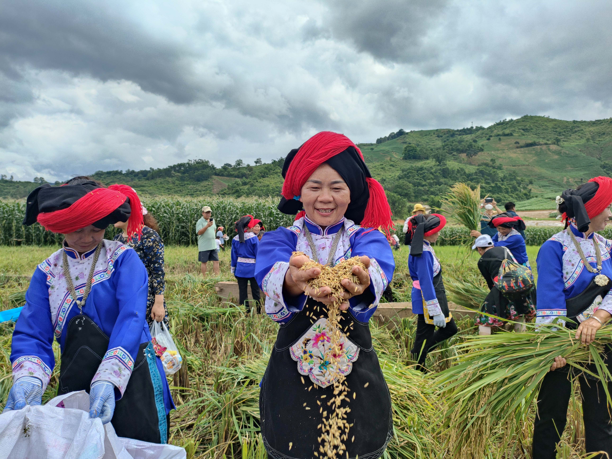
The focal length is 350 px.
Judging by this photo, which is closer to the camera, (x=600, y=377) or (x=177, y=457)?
(x=177, y=457)

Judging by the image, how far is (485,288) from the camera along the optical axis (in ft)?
17.9

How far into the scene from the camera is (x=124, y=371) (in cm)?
166

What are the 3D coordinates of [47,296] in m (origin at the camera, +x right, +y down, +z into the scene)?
(-1.32, 0.34, 1.78)

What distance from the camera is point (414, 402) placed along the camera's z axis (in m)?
2.89

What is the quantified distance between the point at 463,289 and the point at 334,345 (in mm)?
4493

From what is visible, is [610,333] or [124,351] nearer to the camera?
[124,351]

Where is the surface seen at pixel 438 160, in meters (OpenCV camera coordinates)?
(29.39, -15.34, 77.75)

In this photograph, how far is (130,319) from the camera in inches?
69.0

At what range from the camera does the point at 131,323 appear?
5.73 feet

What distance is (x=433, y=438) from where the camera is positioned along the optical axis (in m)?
2.53

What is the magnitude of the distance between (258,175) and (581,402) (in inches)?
2070

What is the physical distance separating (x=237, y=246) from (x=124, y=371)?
4457mm

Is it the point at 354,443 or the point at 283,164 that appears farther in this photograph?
the point at 283,164

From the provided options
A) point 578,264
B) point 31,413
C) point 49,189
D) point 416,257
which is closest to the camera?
point 31,413

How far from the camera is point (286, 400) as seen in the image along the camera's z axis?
1.54m

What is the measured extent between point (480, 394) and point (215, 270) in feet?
24.0

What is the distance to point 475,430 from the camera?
2.12 meters

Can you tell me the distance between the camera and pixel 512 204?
6.69 metres

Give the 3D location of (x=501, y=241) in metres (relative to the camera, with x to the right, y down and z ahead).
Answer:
(2.86, 0.18, 5.12)

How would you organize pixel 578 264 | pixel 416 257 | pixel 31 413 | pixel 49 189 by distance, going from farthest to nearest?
pixel 416 257 > pixel 578 264 > pixel 49 189 > pixel 31 413

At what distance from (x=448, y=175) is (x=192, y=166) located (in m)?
47.8

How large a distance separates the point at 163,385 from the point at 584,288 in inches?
108
